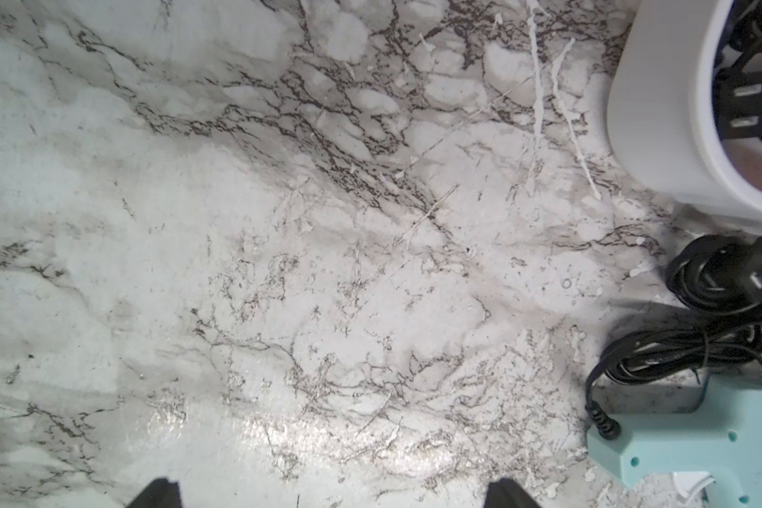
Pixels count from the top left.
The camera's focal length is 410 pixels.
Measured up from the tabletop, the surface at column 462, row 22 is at 0 centimeters.
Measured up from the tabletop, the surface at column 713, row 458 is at 3 centimeters.
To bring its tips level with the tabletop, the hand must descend 12 centimeters.
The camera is 21 centimeters above the tabletop.
